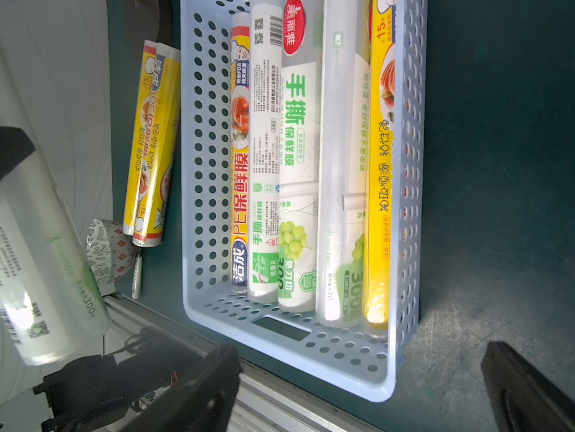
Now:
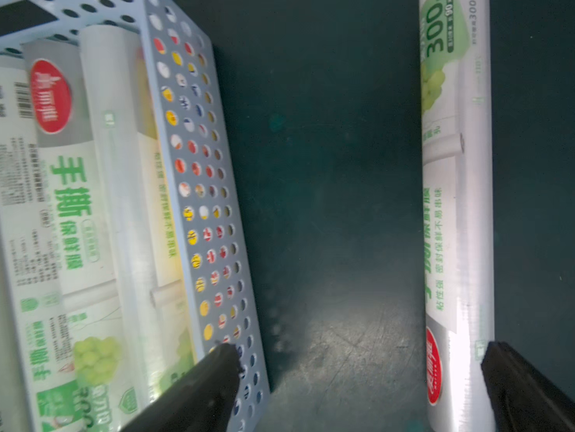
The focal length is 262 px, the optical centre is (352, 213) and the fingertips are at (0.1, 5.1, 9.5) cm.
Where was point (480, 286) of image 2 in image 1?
out of view
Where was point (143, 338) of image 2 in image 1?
[331, 232]
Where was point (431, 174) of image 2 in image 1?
out of view
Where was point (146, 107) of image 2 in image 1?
[365, 30]
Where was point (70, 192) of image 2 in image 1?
[294, 103]
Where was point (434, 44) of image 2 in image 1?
out of view
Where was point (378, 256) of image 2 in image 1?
out of view
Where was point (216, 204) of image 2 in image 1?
[412, 125]
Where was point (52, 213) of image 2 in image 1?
[281, 120]
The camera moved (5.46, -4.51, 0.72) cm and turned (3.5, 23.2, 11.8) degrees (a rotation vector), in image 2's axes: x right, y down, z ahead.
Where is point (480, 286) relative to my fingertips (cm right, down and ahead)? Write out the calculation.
Same point in image 1: out of view, so can't triangulate
Estimated depth ~ 17.7 cm
Right of the camera ~ 8.6 cm
Down from the camera ~ 4.6 cm
Offset = (right, down, depth) - fingertips = (8.6, 4.6, 17.7) - (0.1, 5.1, 9.5) = (8.5, -0.5, 8.2) cm
If I closed now, would that point be between the fingertips? no
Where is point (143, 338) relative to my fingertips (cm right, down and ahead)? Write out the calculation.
Same point in image 1: (331, 232)
Lens distortion: small
Without the rotation = (331, 232) rotated by (-3.5, -23.2, -11.8) degrees = (221, 268)
Disparity in x = 221 - 143 = 78 px
Pixels from centre = 221 - 352 = -131 px
Depth = (focal length * move right - pixels from centre * move ahead) / disparity = (262 * 5.46 - (-131) * 0.72) / 78 = (1430.52 - (-94.32)) / 78 = 1524.84 / 78 = 19.5 cm
Right of the camera ~ -15.7 cm
Down from the camera ~ 8.6 cm
Offset = (right, down, depth) - fingertips = (-15.7, 8.6, 19.5) - (0.1, 5.1, 9.5) = (-15.8, 3.5, 10.0) cm
If I closed now, would that point be between the fingertips? no
